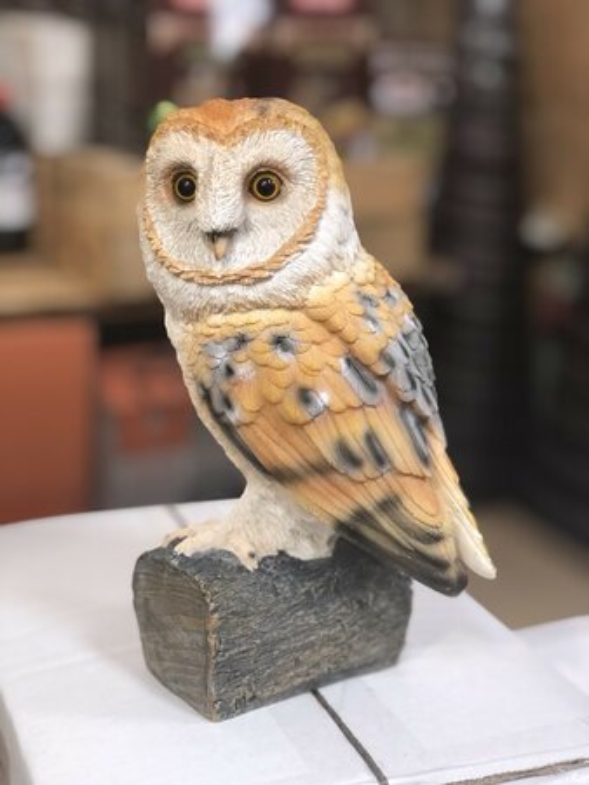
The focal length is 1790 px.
### If I'm looking through this camera, how far away is the owl figurine at (297, 348) in mm? Number only.
823

### How long is the wooden log base at (265, 625) at its longest point in mm? Number only.
132

### distance the wooden log base at (265, 625) and the owl figurine at (297, 348)
Measure in mm. Number only.
142

